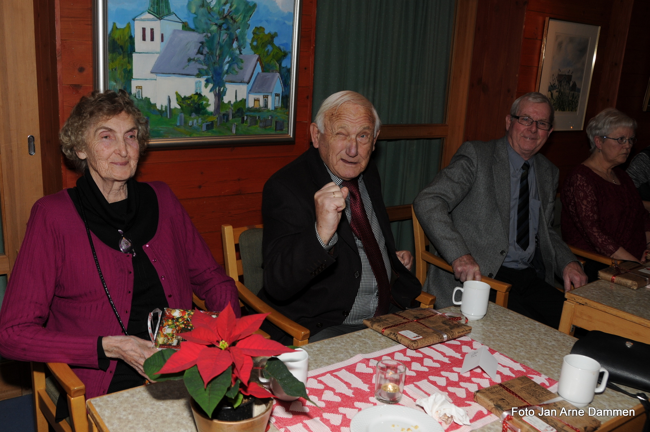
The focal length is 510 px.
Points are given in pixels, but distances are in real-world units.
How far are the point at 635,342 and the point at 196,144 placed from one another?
193 centimetres

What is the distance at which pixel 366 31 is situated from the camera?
118 inches

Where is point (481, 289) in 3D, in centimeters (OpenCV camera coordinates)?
(51, 24, 167)

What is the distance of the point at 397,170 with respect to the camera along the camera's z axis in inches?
133

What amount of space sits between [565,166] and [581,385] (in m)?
3.47

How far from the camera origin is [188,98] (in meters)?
2.38

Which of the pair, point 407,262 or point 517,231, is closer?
point 407,262

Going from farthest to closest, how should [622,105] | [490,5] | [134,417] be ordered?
[622,105], [490,5], [134,417]

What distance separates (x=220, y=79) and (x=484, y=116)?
2.00 metres

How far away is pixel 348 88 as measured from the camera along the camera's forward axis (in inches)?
117

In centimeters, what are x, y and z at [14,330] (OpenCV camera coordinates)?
(-91, 34, 150)

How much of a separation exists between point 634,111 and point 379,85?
9.61 feet

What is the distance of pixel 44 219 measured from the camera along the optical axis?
1.60 m

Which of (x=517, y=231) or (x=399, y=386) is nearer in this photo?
(x=399, y=386)

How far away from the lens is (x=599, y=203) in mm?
2996

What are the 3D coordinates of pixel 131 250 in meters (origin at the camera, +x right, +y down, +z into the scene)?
(-0.65, 0.11, 1.73)

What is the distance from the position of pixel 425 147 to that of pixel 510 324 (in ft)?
6.53

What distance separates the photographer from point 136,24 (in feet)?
7.10

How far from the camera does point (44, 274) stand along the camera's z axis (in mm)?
1564

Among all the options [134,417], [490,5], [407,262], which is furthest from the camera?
[490,5]

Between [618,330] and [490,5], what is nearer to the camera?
[618,330]

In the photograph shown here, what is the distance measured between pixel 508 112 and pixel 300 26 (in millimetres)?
1746

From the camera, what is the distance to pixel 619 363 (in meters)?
1.37
